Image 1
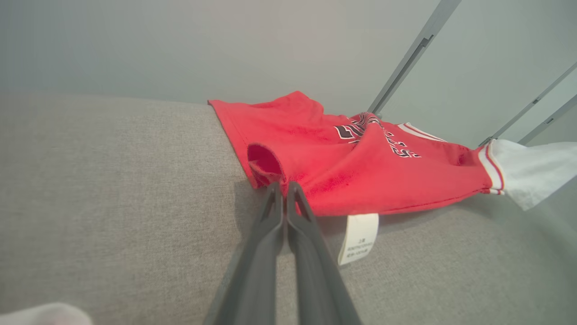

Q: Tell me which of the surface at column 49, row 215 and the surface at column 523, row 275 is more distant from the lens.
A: the surface at column 523, row 275
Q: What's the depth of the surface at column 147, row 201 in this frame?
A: 6.0 in
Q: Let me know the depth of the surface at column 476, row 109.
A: 36.8 in
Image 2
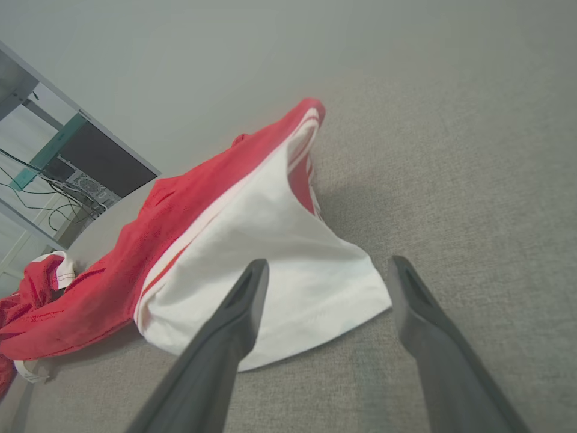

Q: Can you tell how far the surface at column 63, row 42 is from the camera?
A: 25.0 in
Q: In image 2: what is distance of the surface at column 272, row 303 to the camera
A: 5.7 in
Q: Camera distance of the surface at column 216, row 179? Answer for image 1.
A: 7.3 in
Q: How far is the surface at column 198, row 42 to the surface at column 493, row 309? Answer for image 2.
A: 27.0 in
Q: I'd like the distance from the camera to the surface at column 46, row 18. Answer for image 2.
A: 23.8 in
